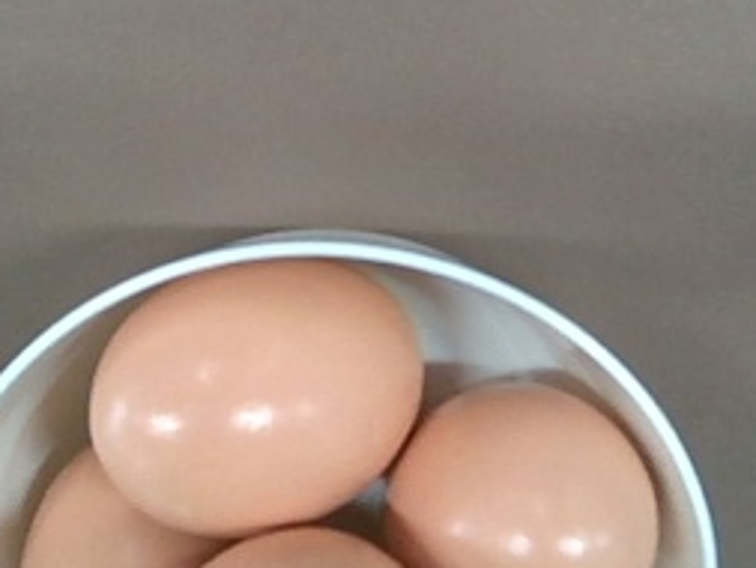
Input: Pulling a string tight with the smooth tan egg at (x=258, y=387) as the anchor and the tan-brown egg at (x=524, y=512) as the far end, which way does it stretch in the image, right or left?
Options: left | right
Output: right
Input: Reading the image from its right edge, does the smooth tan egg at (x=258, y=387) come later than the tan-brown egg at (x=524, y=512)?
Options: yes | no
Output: yes
